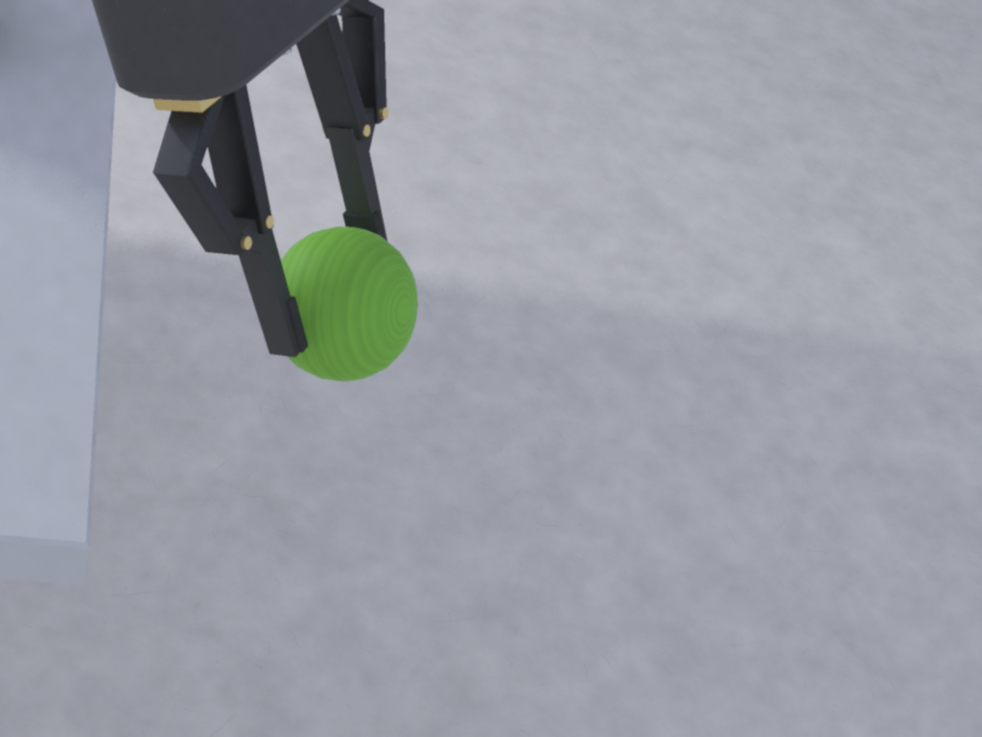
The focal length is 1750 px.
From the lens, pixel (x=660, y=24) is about 2.66 m away.
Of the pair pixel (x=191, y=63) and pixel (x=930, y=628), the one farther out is pixel (x=930, y=628).
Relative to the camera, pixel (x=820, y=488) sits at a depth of 1.98 m.
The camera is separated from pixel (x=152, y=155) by 2.08 m.
